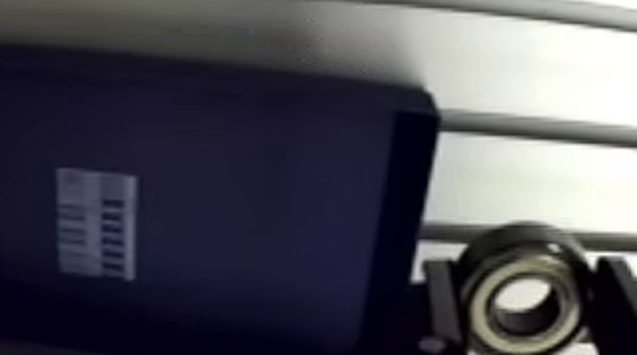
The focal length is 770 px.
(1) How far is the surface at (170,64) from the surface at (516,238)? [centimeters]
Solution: That's roughly 17.2 centimeters.
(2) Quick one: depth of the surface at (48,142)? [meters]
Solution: The depth is 0.310 meters.
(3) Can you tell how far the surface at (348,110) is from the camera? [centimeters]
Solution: Estimated at 30.2 centimeters.
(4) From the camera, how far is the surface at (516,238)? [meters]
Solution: 0.172 meters from the camera.
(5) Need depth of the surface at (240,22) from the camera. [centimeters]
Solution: Its depth is about 29.6 centimeters.
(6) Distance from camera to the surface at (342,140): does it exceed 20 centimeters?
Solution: Yes
